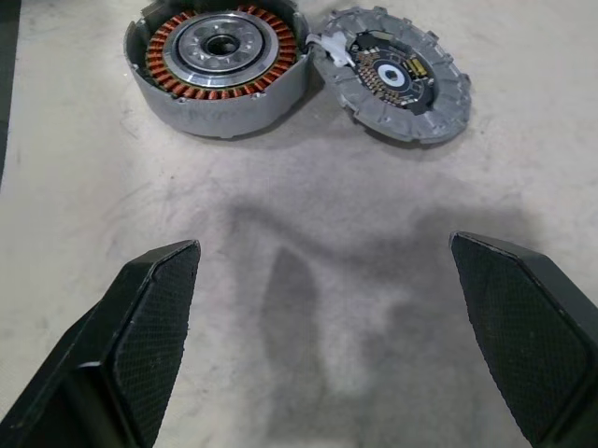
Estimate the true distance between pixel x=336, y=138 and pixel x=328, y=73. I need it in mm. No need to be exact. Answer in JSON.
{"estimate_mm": 32}

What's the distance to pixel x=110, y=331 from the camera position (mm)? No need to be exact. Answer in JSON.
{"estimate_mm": 60}

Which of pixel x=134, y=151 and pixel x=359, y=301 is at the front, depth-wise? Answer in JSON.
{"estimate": "pixel x=359, y=301"}

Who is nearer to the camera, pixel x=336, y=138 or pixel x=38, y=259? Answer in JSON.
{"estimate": "pixel x=38, y=259"}

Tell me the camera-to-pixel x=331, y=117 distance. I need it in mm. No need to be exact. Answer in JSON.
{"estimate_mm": 199}

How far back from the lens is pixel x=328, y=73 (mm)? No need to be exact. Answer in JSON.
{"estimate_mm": 177}

